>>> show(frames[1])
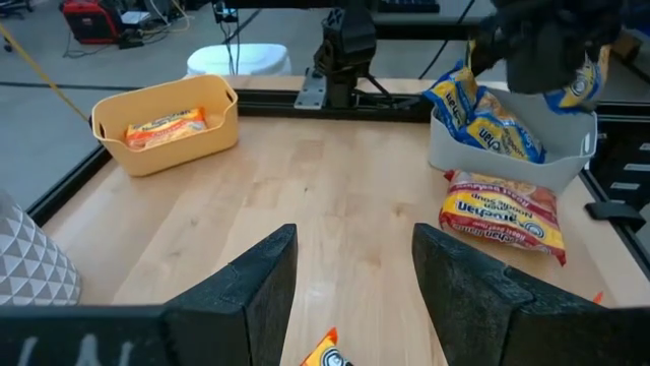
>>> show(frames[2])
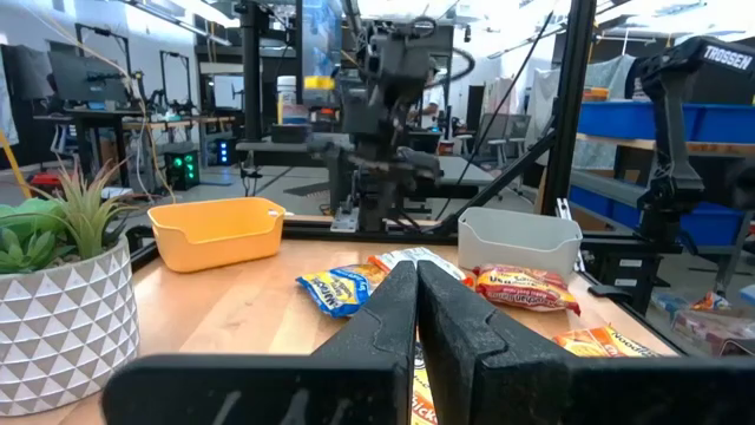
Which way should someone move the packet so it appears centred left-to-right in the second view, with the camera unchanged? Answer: left
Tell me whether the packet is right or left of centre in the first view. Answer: right
